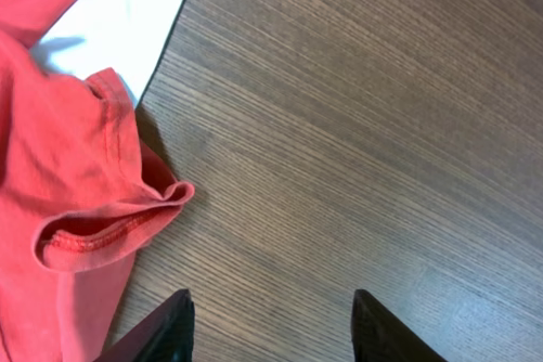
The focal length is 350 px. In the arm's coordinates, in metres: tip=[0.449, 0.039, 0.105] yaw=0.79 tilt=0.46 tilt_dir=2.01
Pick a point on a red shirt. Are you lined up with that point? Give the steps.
Red shirt: pixel (54, 193)
Where the gripper would land: (240, 233)
Gap right in the picture ~ -0.097 m
Gap up in the picture ~ 0.024 m
Picture right, in the arm's axes = (cos(yaw), sin(yaw)) = (cos(0.79), sin(0.79)) = (0.704, 0.710)
Picture up, in the arm's axes = (-sin(yaw), cos(yaw)) = (-0.710, 0.704)
Move = gap right * picture right + gap up * picture up = -0.097 * (0.704, 0.710) + 0.024 * (-0.710, 0.704) = (-0.085, -0.052) m
New position = tip + move = (0.449, 0.039) + (-0.085, -0.052) = (0.364, -0.013) m
Distance to move = sqrt((-0.085)**2 + (-0.052)**2) = 0.100 m
Lined up (within 0.02 m)? 0.100 >= 0.02, so no
